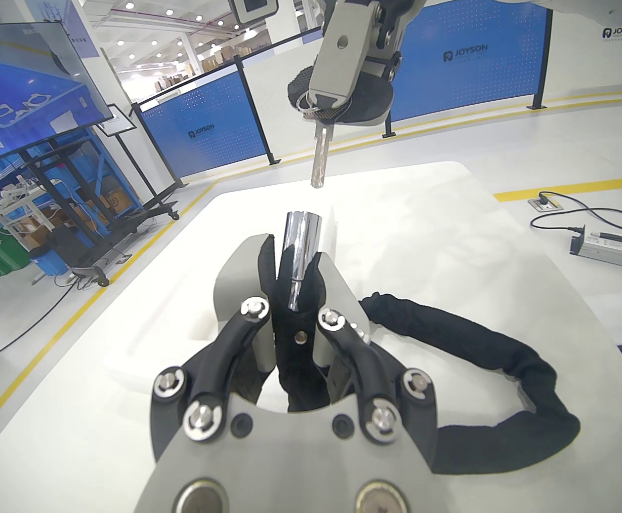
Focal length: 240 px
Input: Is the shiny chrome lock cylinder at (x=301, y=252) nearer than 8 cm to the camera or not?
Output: No.
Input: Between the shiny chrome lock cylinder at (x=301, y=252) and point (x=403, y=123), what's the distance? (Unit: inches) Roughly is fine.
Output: 126 in.
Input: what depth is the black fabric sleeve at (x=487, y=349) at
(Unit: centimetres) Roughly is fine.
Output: 18 cm.
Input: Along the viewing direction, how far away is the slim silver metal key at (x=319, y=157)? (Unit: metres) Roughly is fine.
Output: 0.14 m.
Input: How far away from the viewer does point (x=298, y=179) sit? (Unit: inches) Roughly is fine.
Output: 94 in.
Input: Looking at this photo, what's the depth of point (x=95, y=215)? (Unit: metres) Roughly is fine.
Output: 2.19 m.
